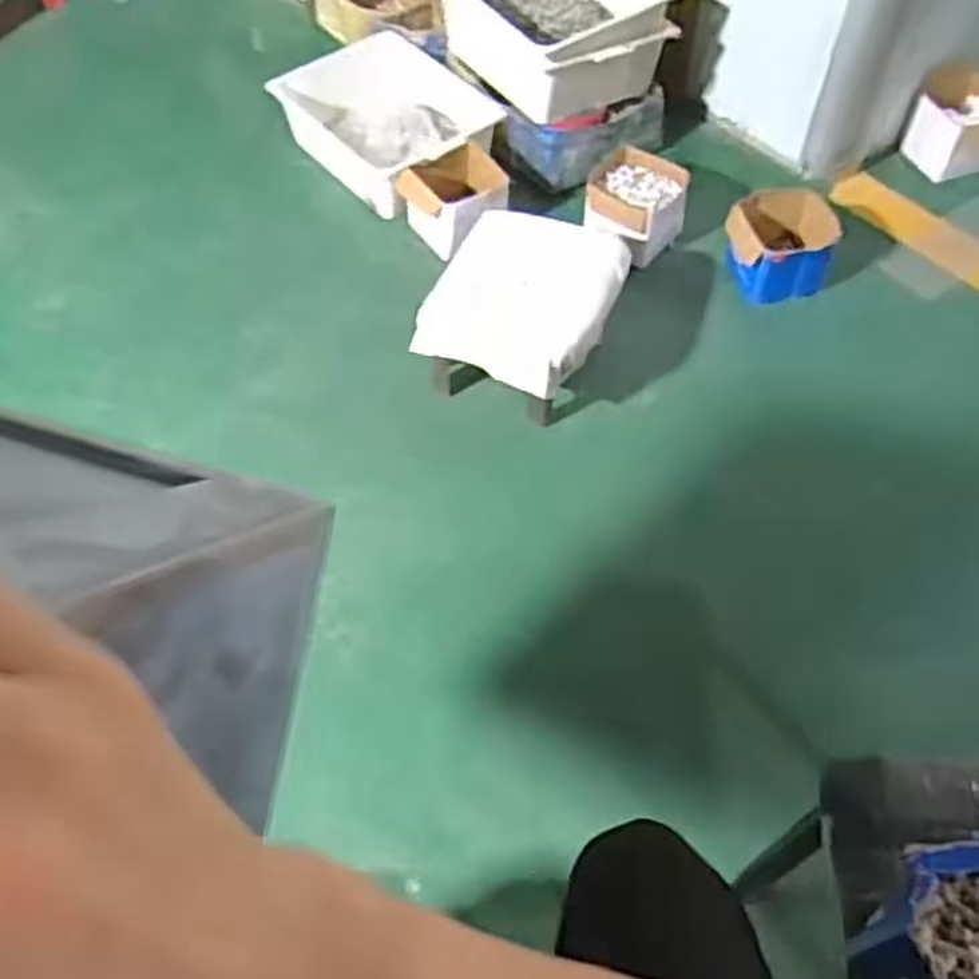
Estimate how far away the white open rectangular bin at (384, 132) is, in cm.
175.0
